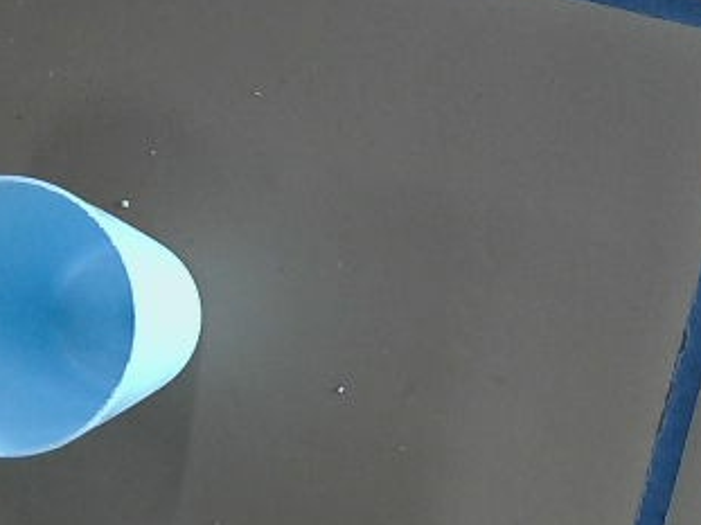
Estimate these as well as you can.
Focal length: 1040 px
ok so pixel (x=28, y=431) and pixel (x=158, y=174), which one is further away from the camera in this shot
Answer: pixel (x=158, y=174)
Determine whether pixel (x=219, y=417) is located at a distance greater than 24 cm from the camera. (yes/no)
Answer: Yes.
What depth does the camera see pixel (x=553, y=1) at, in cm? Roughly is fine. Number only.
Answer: 35
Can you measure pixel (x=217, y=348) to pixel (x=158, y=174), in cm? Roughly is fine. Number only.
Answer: 6
